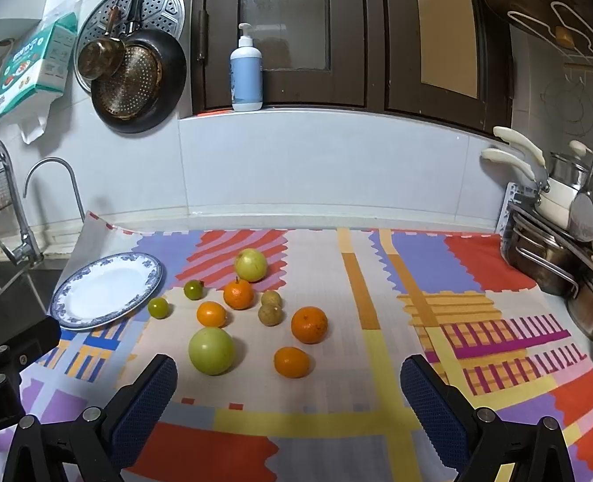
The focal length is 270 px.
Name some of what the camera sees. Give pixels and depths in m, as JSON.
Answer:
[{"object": "big green apple", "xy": [211, 350], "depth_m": 0.240}]

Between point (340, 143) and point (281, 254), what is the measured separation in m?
0.238

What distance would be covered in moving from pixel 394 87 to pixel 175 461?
2.266 feet

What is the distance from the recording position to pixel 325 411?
8.44 inches

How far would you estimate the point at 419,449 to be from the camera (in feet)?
0.555

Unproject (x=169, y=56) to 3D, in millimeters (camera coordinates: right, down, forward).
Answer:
(-224, -349, 375)

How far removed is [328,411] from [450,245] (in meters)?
0.453

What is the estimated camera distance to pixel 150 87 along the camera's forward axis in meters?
0.391

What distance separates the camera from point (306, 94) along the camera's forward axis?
509 mm

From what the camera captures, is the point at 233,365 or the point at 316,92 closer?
the point at 233,365

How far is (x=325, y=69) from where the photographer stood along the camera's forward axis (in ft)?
1.613

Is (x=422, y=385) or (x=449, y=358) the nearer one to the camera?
(x=422, y=385)

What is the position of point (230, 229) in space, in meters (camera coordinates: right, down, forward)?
(-0.136, -0.025, 0.553)

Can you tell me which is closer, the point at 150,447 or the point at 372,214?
the point at 150,447

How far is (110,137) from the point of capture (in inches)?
18.38

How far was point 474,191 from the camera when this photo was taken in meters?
0.518

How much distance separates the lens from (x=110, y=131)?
0.461 meters

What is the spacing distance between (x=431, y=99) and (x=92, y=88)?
0.718 metres
